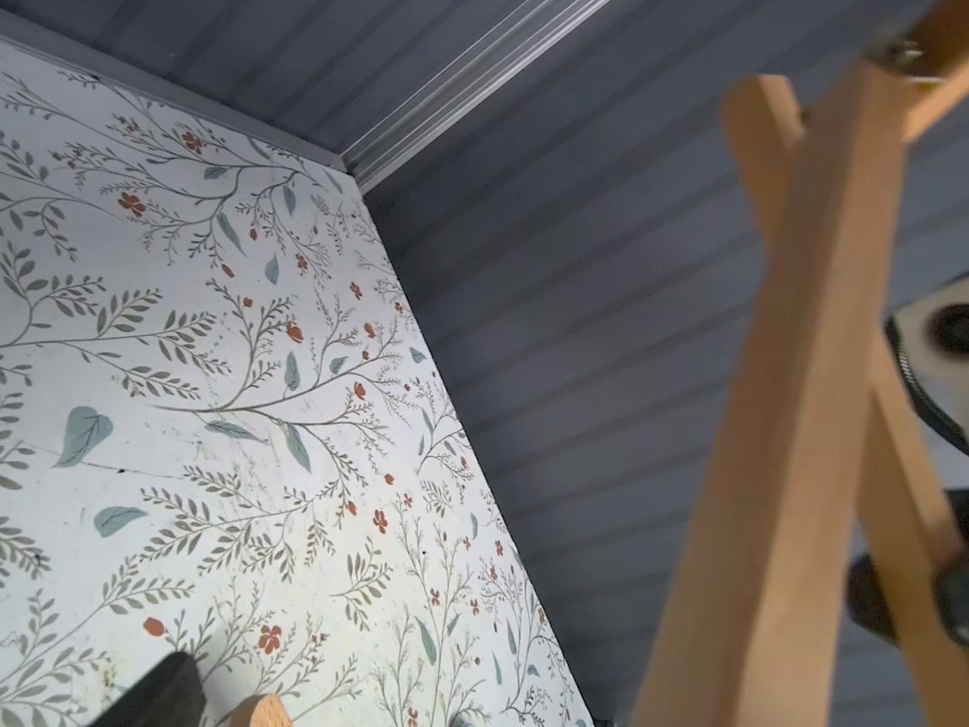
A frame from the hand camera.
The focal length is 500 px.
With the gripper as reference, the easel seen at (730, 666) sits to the right.
